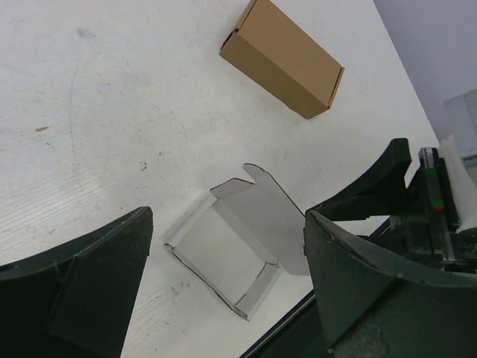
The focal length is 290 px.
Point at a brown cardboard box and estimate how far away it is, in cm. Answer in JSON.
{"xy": [267, 46], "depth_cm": 40.8}
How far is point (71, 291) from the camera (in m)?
0.079
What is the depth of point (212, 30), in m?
0.434
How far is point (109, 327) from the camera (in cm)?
10.2
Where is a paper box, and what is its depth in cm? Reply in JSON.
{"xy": [244, 219], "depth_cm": 38.0}
